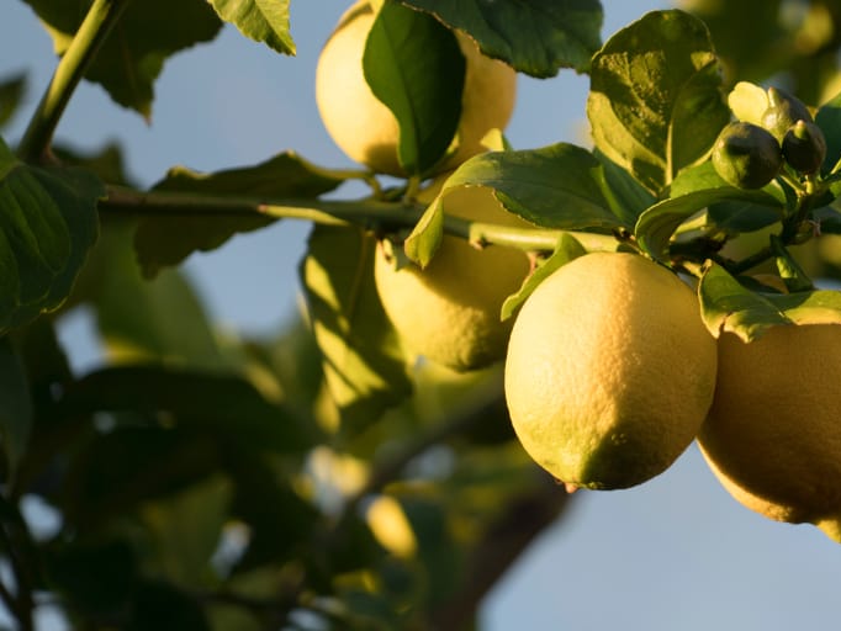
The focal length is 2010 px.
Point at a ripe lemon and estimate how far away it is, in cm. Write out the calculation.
Position in the image: (608, 371)
Opposite edges: (587, 487), (630, 255)
Apparent size = √((630 - 587)² + (487 - 255)²) = 236 px
True size ≈ 6.7 cm
Depth = focal length · true size / apparent size = 2010 · 6.7 / 236 = 57.1 cm
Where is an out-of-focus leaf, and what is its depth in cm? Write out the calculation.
Position in the image: (218, 229)
Opposite edges: (136, 245), (324, 169)
Apparent size = √((324 - 136)² + (245 - 169)²) = 203 px
True size ≈ 7.3 cm
Depth = focal length · true size / apparent size = 2010 · 7.3 / 203 = 72.3 cm
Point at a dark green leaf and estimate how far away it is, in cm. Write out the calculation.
Position in the image: (192, 404)
Opposite edges: (79, 381), (311, 436)
Apparent size = √((311 - 79)² + (436 - 381)²) = 238 px
True size ≈ 10.1 cm
Depth = focal length · true size / apparent size = 2010 · 10.1 / 238 = 85.3 cm
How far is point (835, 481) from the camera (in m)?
0.602
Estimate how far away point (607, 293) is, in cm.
57.2
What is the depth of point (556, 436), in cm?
56.6
